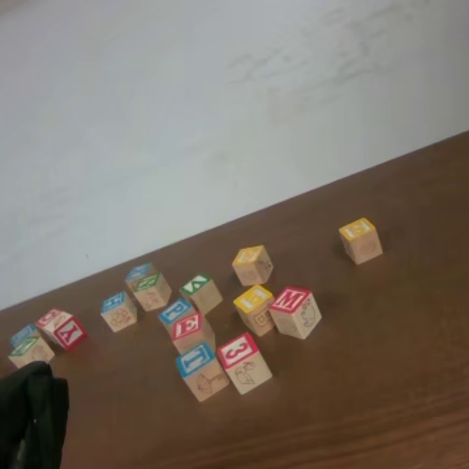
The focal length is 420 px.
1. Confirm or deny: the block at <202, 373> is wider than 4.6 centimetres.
No
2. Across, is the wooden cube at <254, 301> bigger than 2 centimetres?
Yes
